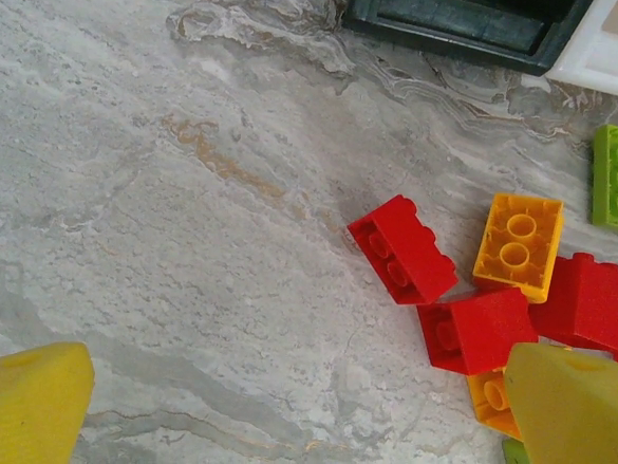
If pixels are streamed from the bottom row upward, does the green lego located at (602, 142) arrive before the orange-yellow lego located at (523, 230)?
No
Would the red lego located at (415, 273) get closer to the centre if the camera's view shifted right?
Yes
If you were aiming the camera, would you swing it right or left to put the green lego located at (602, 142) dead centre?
Right
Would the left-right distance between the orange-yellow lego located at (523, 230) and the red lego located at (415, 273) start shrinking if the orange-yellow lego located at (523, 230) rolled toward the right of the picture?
No
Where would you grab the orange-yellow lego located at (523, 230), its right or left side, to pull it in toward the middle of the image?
Left
